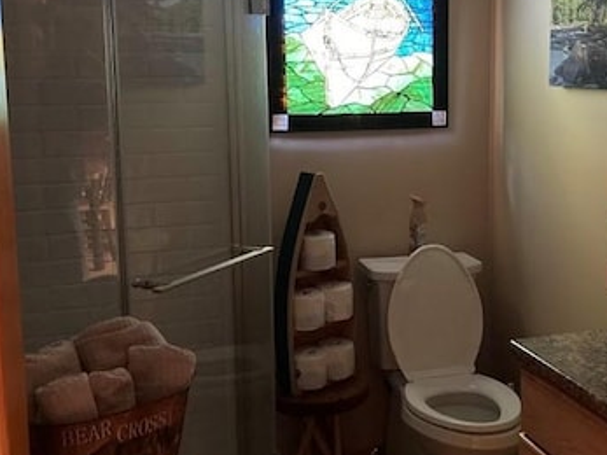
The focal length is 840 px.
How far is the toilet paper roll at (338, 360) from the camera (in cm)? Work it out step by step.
Edges: (339, 338), (339, 381)
True size: about 14.9 cm
Size in pixels = 381 - 338 = 43 px
Depth = focal length * true size / size in pixels = 840 * 14.9 / 43 = 291.1 cm
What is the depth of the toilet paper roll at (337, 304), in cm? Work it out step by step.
Edges: (337, 281), (337, 322)
True size: about 14.4 cm
Size in pixels = 322 - 281 = 41 px
Depth = focal length * true size / size in pixels = 840 * 14.4 / 41 = 295.0 cm
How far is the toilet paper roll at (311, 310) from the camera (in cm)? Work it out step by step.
Edges: (308, 288), (308, 331)
True size: about 14.5 cm
Size in pixels = 331 - 288 = 43 px
Depth = focal length * true size / size in pixels = 840 * 14.5 / 43 = 283.3 cm
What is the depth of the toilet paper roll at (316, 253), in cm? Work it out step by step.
Edges: (318, 229), (318, 271)
True size: about 14.4 cm
Size in pixels = 271 - 229 = 42 px
Depth = focal length * true size / size in pixels = 840 * 14.4 / 42 = 288.0 cm
